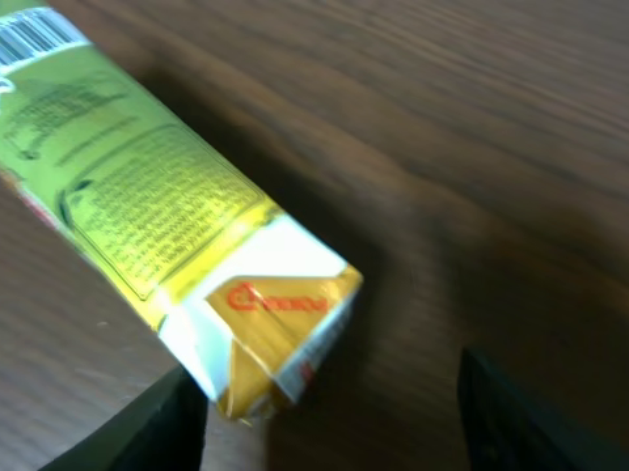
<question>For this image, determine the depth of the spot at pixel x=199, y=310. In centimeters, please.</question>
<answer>Maybe 7.9 cm.</answer>
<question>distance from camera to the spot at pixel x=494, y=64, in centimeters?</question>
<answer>Around 18.6 cm.</answer>
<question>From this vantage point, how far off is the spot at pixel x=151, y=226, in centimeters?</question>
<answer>Somewhere near 8.5 cm.</answer>
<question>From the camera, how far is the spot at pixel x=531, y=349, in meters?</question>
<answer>Close to 0.137 m.</answer>
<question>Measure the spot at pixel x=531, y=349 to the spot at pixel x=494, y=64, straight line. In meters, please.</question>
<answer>Approximately 0.124 m.</answer>
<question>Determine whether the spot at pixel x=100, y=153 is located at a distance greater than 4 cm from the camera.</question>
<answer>yes</answer>
